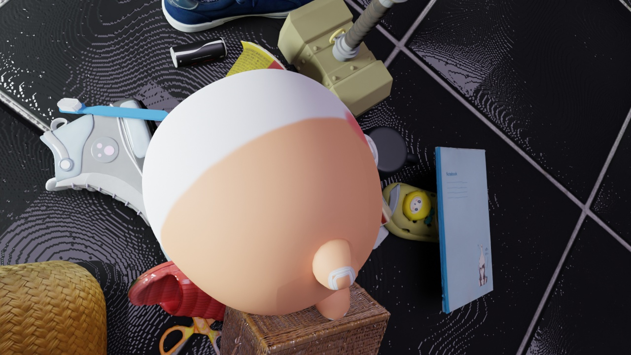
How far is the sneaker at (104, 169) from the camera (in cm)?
61.5
